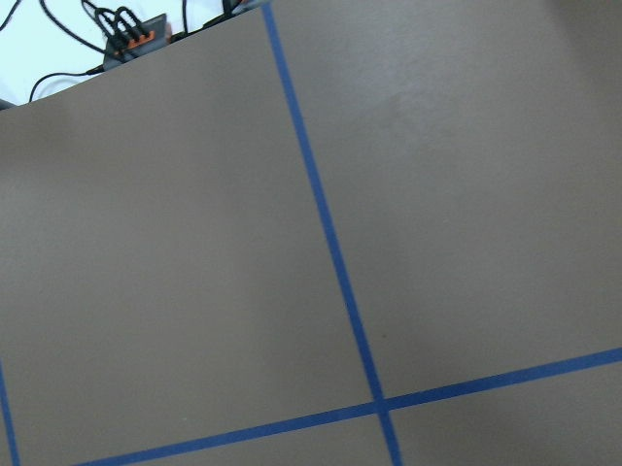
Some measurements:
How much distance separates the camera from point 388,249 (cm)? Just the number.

39.5

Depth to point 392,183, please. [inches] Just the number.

15.7

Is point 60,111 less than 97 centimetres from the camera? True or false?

true

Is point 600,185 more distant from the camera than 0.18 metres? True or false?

true

